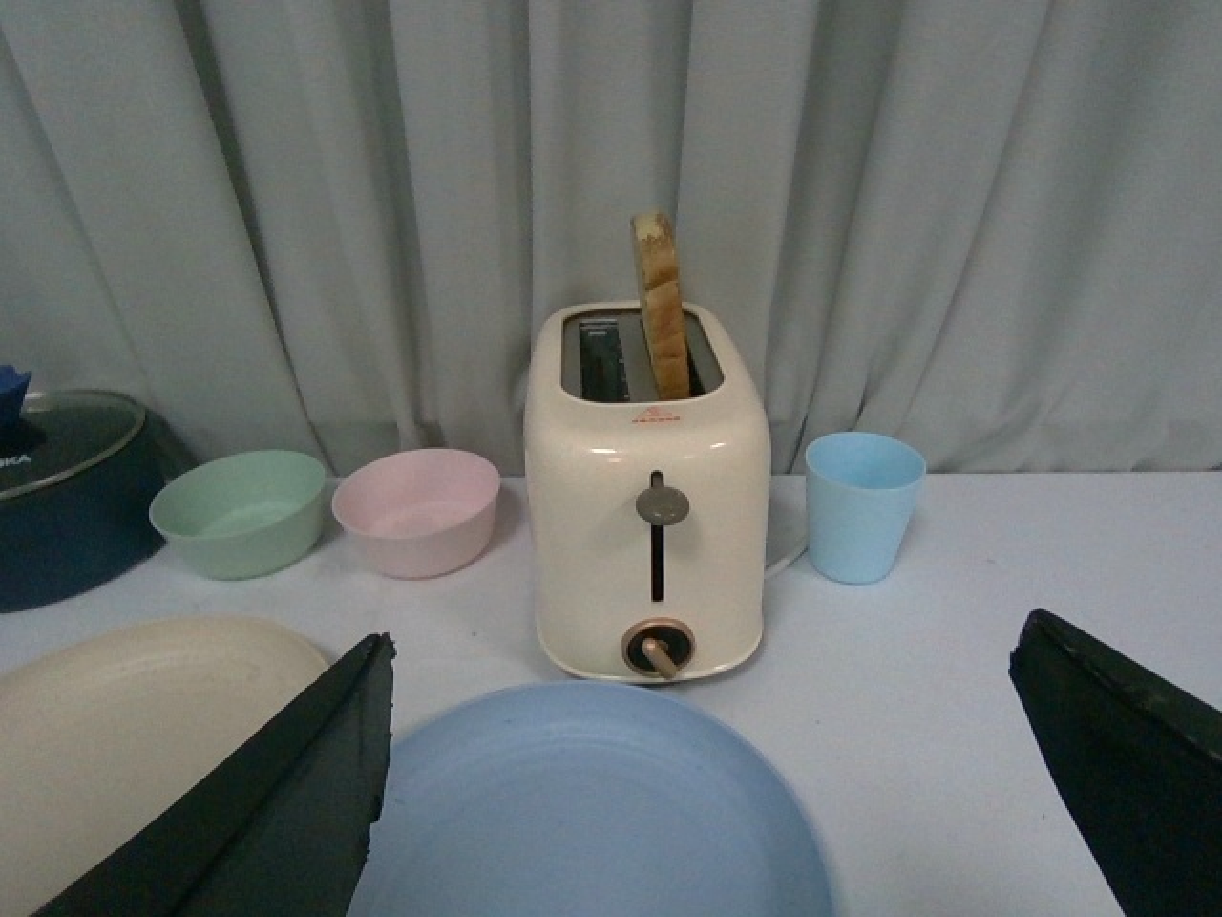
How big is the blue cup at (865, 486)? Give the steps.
True span ≈ 10.3 cm
Endpoints: (865, 432), (865, 583)
Span in pixels = 583 - 432 = 151 px
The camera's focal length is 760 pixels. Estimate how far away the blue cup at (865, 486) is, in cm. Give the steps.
Depth = focal length · true span / span in pixels = 760 · 10.3 / 151 = 51.8 cm
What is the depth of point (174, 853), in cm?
6.4
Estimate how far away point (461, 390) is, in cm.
58.6
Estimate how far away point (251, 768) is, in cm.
7.3
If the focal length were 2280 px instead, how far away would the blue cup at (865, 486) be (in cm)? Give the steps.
Depth = focal length · true span / span in pixels = 2280 · 10.3 / 151 = 155.5 cm
